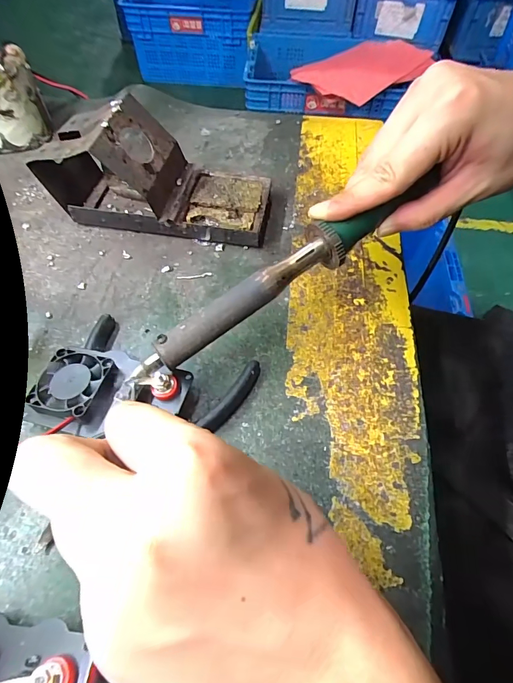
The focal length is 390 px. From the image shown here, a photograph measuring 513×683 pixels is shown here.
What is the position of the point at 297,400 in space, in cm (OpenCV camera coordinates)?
(2.6, 3.8, 25.5)

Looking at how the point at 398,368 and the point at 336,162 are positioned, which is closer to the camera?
the point at 398,368

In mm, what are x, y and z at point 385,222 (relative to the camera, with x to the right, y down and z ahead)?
(82, -76, 250)

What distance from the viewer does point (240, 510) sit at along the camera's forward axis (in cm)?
11.7

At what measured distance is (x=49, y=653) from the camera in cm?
16.9

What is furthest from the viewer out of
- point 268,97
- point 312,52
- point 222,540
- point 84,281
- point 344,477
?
point 312,52

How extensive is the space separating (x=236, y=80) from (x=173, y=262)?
191.5 cm

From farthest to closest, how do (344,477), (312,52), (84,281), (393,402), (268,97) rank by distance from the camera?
(312,52) → (268,97) → (84,281) → (393,402) → (344,477)

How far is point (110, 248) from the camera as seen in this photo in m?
0.324

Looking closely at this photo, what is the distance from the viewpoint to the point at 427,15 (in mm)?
1428

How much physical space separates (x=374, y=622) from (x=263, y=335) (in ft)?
0.610

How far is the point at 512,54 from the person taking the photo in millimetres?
1261

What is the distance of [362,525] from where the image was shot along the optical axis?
8.41 inches

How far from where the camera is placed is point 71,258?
31.8 centimetres

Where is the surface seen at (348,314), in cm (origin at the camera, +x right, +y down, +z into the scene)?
(6.9, -2.0, 29.3)

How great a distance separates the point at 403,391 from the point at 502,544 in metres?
0.126

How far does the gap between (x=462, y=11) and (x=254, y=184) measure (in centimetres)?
169.8

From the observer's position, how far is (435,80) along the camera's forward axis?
0.672 ft

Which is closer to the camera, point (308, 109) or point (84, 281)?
point (84, 281)

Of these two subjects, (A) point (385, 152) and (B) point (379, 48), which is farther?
(B) point (379, 48)

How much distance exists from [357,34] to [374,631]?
1.885m

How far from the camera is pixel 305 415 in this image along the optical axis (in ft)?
0.817
